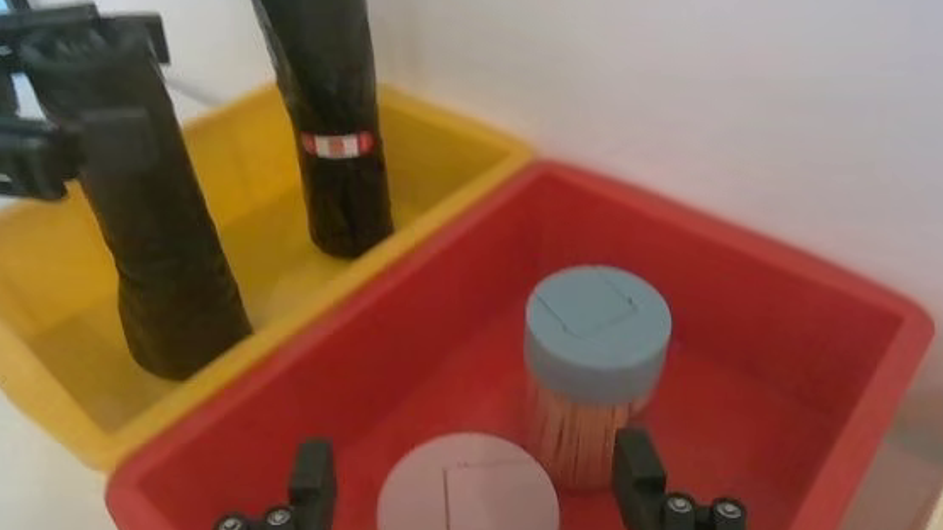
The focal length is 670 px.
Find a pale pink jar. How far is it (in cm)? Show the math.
Location: (468, 522)
Endpoints: (377, 519), (558, 506)
Size in the image = √((558 - 377)² + (519 - 506)²) = 181 px
Actual size ≈ 4.8 cm
Distance = focal length · actual size / size in the image = 670 · 4.8 / 181 = 17.8 cm
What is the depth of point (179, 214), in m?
0.259
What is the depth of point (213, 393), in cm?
22.3
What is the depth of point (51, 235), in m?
0.321
